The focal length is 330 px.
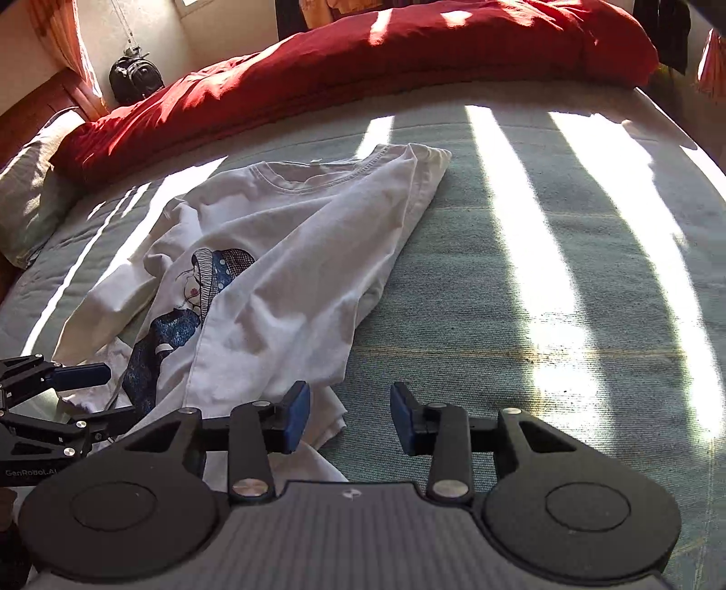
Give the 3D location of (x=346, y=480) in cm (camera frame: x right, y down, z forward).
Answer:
(-0.2, 10.0, 18.4)

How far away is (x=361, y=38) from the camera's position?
1.624 ft

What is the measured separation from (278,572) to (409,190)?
286 mm

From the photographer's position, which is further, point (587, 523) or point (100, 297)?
point (100, 297)

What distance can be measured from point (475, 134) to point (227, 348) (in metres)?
0.392

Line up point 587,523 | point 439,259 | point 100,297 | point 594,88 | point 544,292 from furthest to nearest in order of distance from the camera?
point 594,88 → point 100,297 → point 439,259 → point 544,292 → point 587,523

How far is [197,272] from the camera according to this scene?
23.6 centimetres

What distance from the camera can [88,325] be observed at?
1.037 feet

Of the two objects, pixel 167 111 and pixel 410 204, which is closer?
pixel 410 204

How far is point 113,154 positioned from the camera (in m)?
0.725

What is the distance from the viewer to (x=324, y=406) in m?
0.210

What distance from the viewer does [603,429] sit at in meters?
0.158

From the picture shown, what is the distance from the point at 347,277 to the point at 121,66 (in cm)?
199.0

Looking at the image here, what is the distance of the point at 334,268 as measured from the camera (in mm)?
246

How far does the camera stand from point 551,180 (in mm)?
296

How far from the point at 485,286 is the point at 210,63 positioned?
2.625 meters

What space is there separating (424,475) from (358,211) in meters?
0.194

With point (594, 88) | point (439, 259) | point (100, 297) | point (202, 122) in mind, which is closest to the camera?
point (439, 259)

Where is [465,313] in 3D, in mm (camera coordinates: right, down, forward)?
(82, 1, 231)

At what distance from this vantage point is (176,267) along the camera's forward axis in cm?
23.8

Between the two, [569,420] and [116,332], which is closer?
[569,420]

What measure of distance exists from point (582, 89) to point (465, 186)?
0.458 meters

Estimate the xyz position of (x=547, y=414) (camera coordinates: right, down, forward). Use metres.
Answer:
(0.121, 0.063, 0.176)
